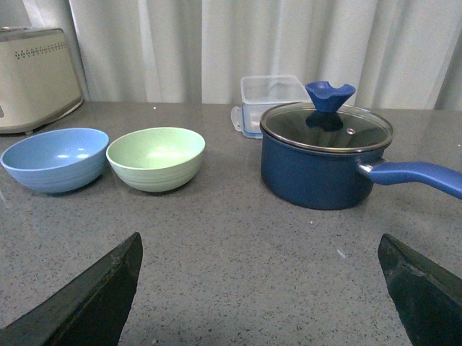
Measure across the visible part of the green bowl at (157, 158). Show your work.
Physical size ≈ 12.3 cm
Edge pixels: (108, 160), (201, 160)
Apparent size = 201 − 108 = 93 px
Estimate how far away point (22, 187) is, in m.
0.414
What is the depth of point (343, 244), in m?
0.315
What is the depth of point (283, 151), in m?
0.348
